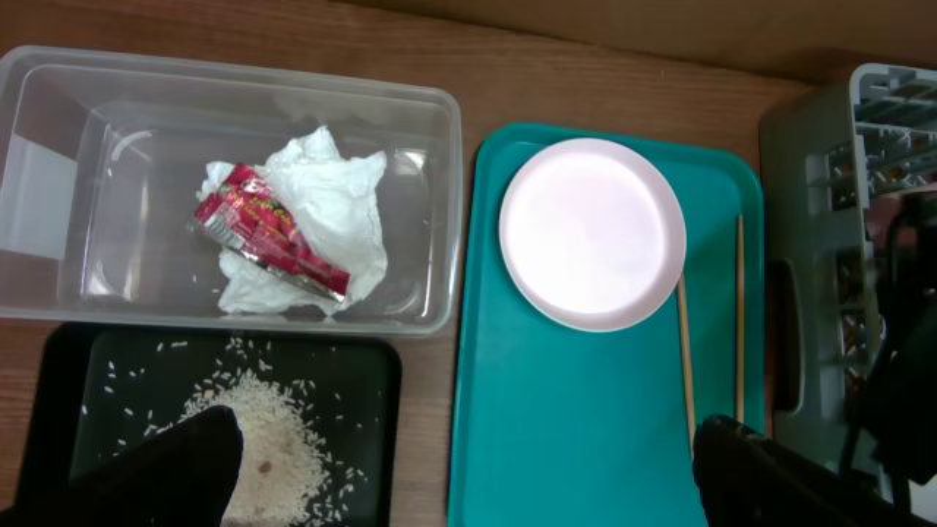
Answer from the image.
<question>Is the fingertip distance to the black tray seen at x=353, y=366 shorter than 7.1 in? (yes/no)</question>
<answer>no</answer>
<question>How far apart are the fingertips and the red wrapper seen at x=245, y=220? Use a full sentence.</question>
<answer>The red wrapper seen at x=245, y=220 is located 13.5 in from the end effector's fingertips.</answer>
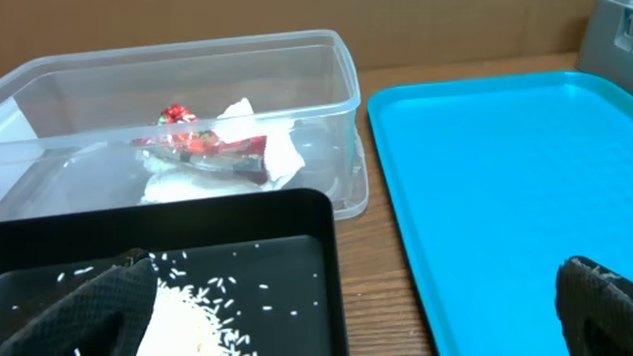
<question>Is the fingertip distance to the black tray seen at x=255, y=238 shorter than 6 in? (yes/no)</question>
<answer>no</answer>
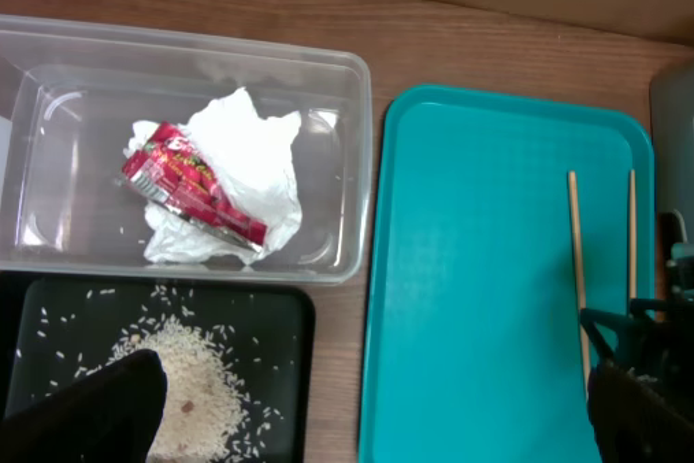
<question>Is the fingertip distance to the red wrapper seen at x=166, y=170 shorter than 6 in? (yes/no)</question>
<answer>no</answer>
